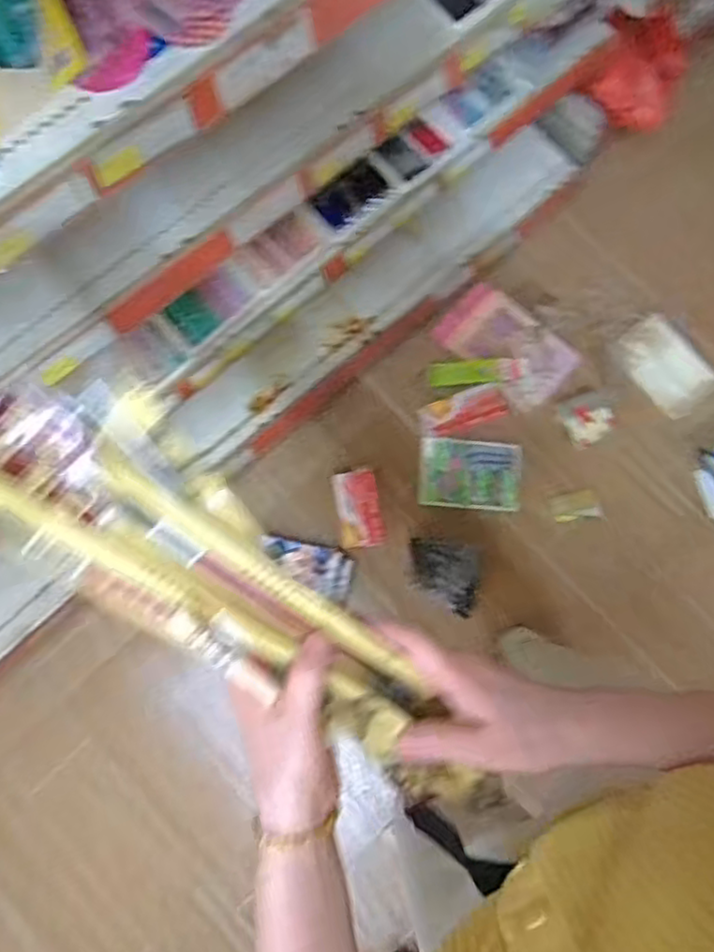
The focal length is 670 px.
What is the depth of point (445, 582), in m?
1.366
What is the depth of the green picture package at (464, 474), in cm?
140.2
